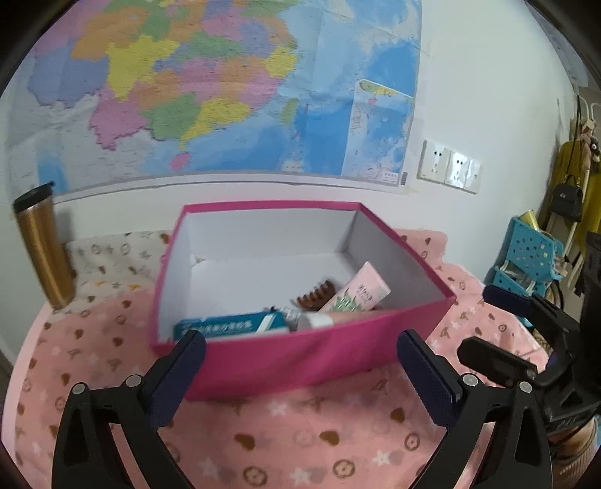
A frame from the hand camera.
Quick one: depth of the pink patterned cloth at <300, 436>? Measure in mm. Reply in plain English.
The depth of the pink patterned cloth at <300, 436> is 168 millimeters.
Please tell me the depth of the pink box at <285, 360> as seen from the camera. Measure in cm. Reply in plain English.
Looking through the camera, the pink box at <285, 360> is about 16.8 centimeters away.
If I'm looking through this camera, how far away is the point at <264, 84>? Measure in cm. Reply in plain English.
Looking through the camera, the point at <264, 84> is about 26.5 centimeters away.
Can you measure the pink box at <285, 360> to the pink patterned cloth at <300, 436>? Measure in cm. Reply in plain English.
The real-world distance between the pink box at <285, 360> and the pink patterned cloth at <300, 436> is approximately 8.3 centimeters.
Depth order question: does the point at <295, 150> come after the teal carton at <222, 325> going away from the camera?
Yes.
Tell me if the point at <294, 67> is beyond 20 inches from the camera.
No.
